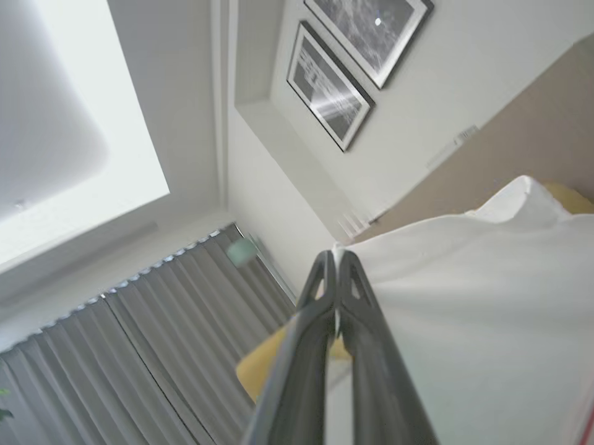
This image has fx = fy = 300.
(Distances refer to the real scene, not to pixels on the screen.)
Question: Distance, pixel (115,355) to pixel (330,209)? A rough figure will do. Write numbers in words.
Answer: two hundred sixty-five centimetres

Question: Distance, pixel (44,426) to pixel (78,335)? A rough figure will do. Write numbers in words.
Answer: eighty-one centimetres

Question: Distance, pixel (418,203) to pixel (51,23)? A rough figure will do. Write numbers in words.
Answer: one hundred eighty-two centimetres

Question: Tell me the distance between the camera and pixel (418,203). A rough figure will do. Write numbers in words.
Answer: one hundred twenty-two centimetres

